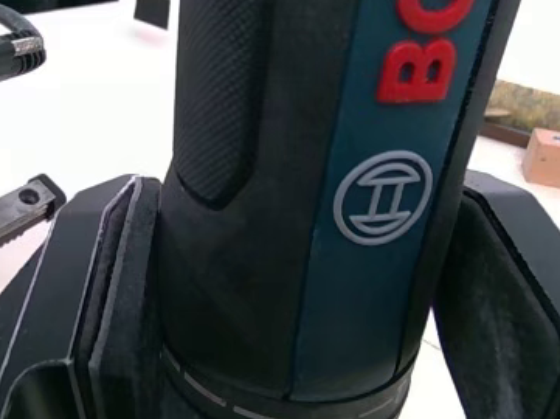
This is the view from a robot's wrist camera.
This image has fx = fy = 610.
Operator: Who's farther from the camera here, point (534, 126) or point (549, 250)?
Robot: Point (534, 126).
Operator: how far is it point (503, 346) to point (179, 301)
Robot: 0.038 metres.
Operator: Estimate the distance from the camera to point (390, 179).
Robot: 0.065 metres.
Operator: Quick one: depth of point (503, 346)?
Robot: 0.073 metres.
Operator: How distant is point (309, 230) from point (390, 179)?
Robot: 0.010 metres.
Operator: In this picture, how far from the camera is point (326, 286)?
Robot: 0.070 metres.
Operator: How far away does point (179, 301) sit from the point where this was shot?
Robot: 0.078 metres.
